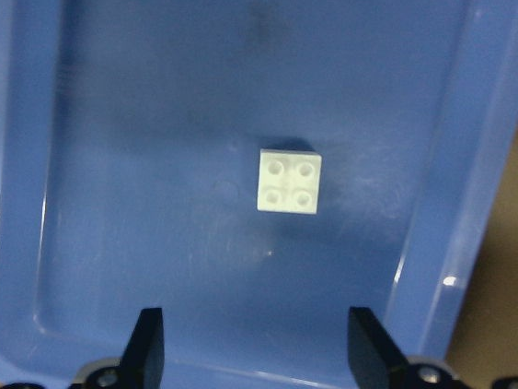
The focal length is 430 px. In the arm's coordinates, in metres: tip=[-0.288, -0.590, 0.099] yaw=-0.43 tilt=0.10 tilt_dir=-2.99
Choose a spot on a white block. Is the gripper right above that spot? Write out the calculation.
White block: at (290, 172)
Where the gripper would land: (259, 235)
Offset right in the image ≈ 0.018 m
Offset up in the image ≈ 0.043 m
Image right, in the arm's axes = (cos(yaw), sin(yaw)) = (cos(-0.43), sin(-0.43)) = (0.909, -0.417)
Image up, in the arm's axes = (-sin(yaw), cos(yaw)) = (0.417, 0.909)
Move = offset right · image right + offset up · image up = 0.018 · (0.909, -0.417) + 0.043 · (0.417, 0.909) = (0.034, 0.032) m
Goal = tip + move = (-0.288, -0.590) + (0.034, 0.032) = (-0.254, -0.558) m
Distance to move = √(0.034² + 0.032²) = 0.047 m
Lined up (within 0.02 m)? 0.047 ≥ 0.02, so no
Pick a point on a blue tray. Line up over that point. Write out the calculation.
Blue tray: at (144, 70)
Where the gripper would land: (259, 235)
Offset right in the image ≈ -0.067 m
Offset up in the image ≈ 0.101 m
Image right, in the arm's axes = (cos(yaw), sin(yaw)) = (cos(-0.43), sin(-0.43)) = (0.909, -0.417)
Image up, in the arm's axes = (-sin(yaw), cos(yaw)) = (0.417, 0.909)
Move = offset right · image right + offset up · image up = -0.067 · (0.909, -0.417) + 0.101 · (0.417, 0.909) = (-0.019, 0.120) m
Goal = tip + move = (-0.288, -0.590) + (-0.019, 0.120) = (-0.307, -0.470) m
Distance to move = √((-0.019)² + 0.120²) = 0.121 m
Lined up already (within 0.02 m)? 0.121 ≥ 0.02, so no
